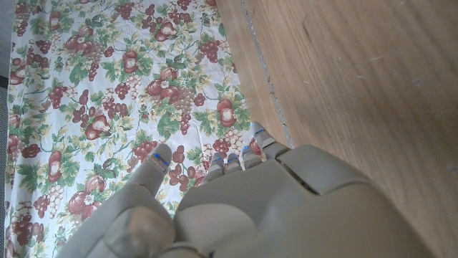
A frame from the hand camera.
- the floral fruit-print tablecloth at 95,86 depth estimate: 60 centimetres
